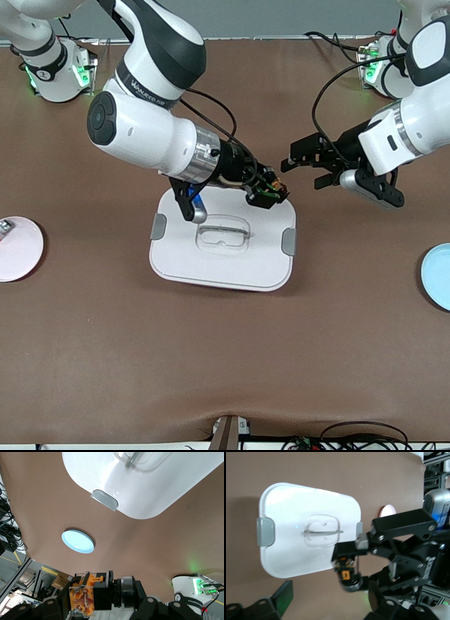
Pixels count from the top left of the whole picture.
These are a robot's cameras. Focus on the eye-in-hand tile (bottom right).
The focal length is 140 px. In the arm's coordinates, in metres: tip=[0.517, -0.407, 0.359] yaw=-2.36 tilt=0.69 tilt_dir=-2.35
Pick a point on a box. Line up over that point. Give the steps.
Box: at (295, 546)
Going straight down, the gripper lands at: (280, 558)
Error right in the picture: about 0.041 m
Error up in the picture: about 0.026 m
Picture right, in the arm's axes = (cos(yaw), sin(yaw)) = (cos(-2.36), sin(-2.36)) = (-0.710, -0.704)
Picture up, in the arm's axes = (-sin(yaw), cos(yaw)) = (0.704, -0.710)
Move = error right * picture right + error up * picture up = 0.041 * (-0.710, -0.704) + 0.026 * (0.704, -0.710) = (-0.011, -0.047) m
Target = tip + move = (0.517, -0.407) + (-0.011, -0.047) = (0.506, -0.454) m
Length of the move = sqrt((-0.011)^2 + (-0.047)^2) = 0.048 m
Lined up to begin with (within 0.02 m)? 0.048 >= 0.02, so no
